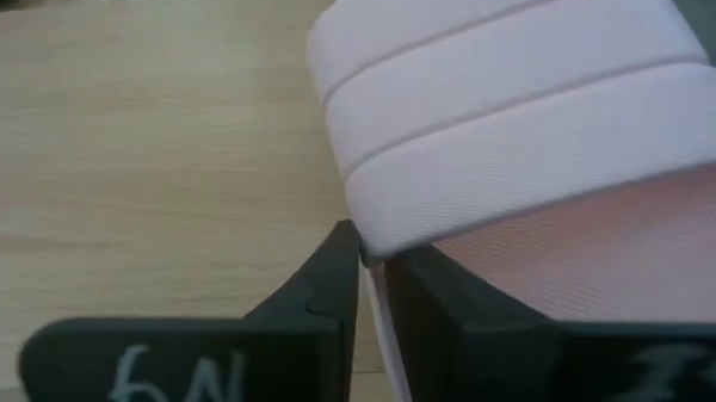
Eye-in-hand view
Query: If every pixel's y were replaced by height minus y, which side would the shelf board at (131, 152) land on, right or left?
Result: left
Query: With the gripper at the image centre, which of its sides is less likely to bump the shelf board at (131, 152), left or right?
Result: right
